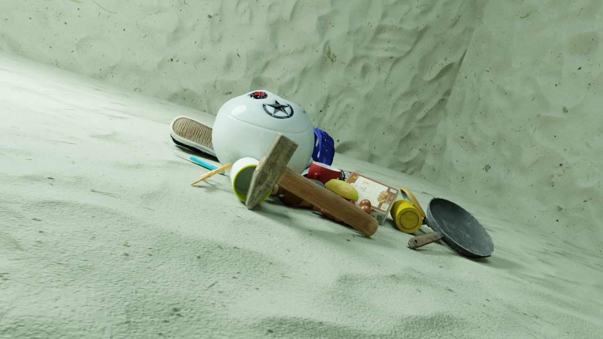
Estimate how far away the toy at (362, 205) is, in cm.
99.7
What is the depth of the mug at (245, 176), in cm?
92.5
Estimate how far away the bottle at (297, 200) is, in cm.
100.2
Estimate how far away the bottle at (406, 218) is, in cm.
120.7
